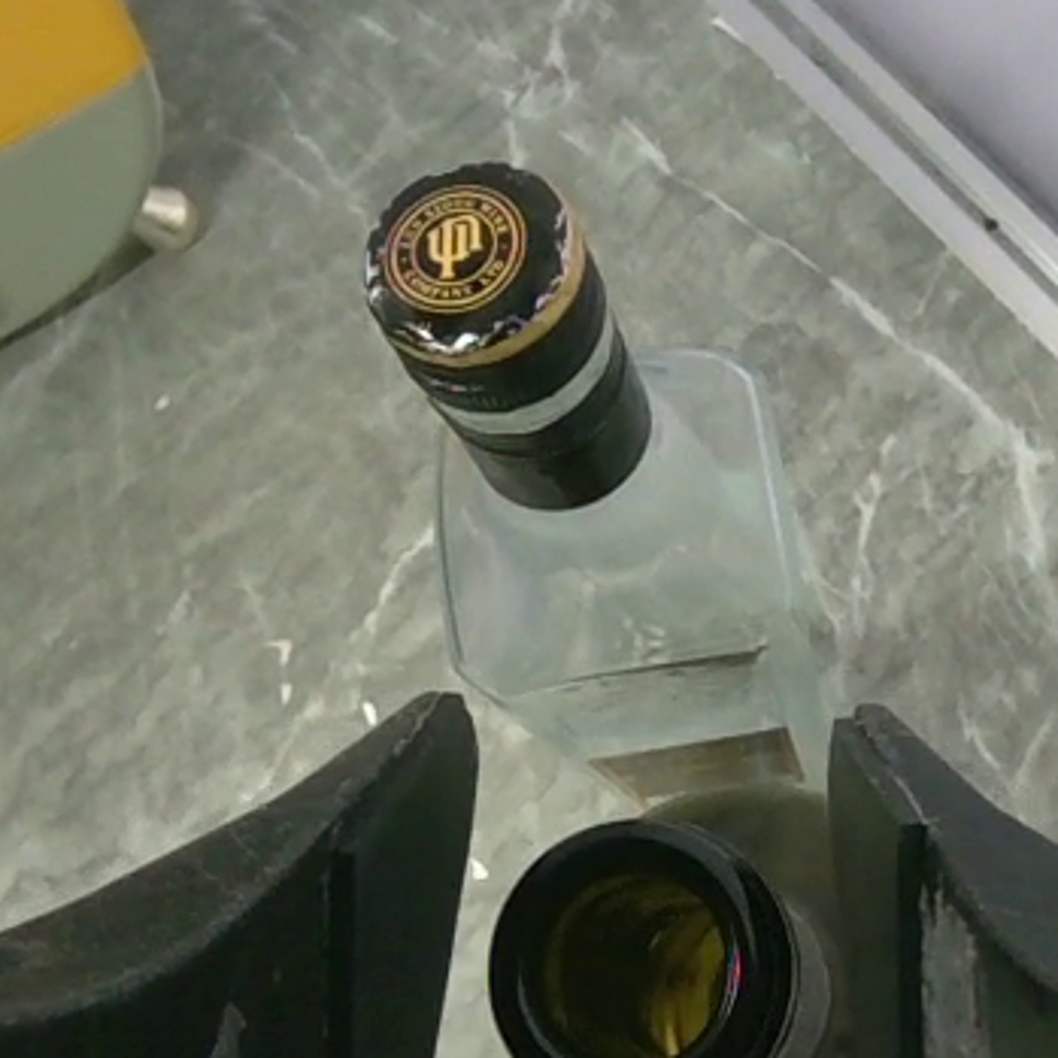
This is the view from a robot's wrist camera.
Considering only the image's vertical axis, to reach the bottle near (638, 632), which way does the label near (459, 231) need to move? down
Which direction, right or left, would a robot push the label near (459, 231) to get it to the bottle near (638, 632)? right
